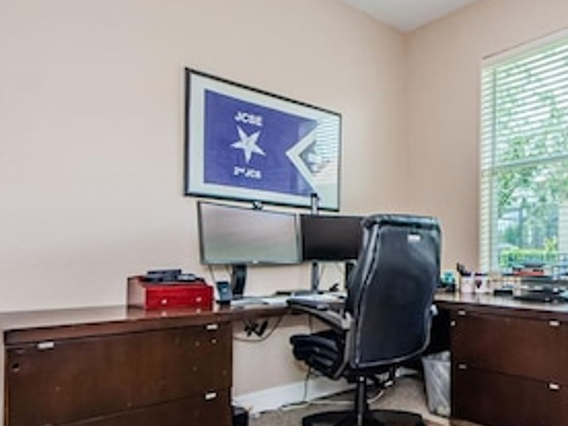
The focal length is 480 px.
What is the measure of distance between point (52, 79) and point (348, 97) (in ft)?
5.80

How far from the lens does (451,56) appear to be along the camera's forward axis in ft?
11.6

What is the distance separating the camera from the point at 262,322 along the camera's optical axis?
10.2 ft

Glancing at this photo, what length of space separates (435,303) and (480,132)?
4.72 feet

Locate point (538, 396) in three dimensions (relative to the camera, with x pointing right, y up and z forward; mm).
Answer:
(1232, -900, 2034)

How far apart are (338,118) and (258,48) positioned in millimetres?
691

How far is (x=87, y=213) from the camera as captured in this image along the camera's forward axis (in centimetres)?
272

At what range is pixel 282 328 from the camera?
3.20 metres

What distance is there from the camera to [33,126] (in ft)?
8.63

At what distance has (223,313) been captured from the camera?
7.44 feet

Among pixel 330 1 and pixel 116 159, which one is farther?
pixel 330 1

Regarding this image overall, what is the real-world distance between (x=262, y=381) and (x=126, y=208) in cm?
127

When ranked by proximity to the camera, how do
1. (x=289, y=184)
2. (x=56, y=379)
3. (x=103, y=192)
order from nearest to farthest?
(x=56, y=379), (x=103, y=192), (x=289, y=184)

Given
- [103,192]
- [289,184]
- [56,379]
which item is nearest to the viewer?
[56,379]

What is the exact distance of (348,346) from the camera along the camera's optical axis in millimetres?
2158

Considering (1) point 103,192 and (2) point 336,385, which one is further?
(2) point 336,385

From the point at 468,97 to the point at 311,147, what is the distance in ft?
3.95

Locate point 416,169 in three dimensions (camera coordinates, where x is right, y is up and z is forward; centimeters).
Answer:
(110, 35, 378)

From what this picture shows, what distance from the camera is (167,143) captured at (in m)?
2.92

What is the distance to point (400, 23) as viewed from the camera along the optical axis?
12.5 feet

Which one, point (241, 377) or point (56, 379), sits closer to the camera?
point (56, 379)

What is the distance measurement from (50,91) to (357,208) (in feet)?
6.19

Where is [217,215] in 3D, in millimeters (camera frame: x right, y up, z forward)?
(-291, -24, 2780)
